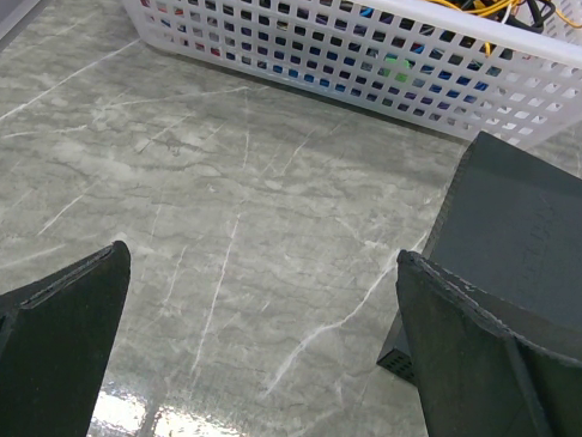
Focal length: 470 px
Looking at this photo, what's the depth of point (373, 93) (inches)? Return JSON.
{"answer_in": 11.5}
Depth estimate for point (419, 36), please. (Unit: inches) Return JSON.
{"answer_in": 9.3}
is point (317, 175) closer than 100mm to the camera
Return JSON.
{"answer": false}
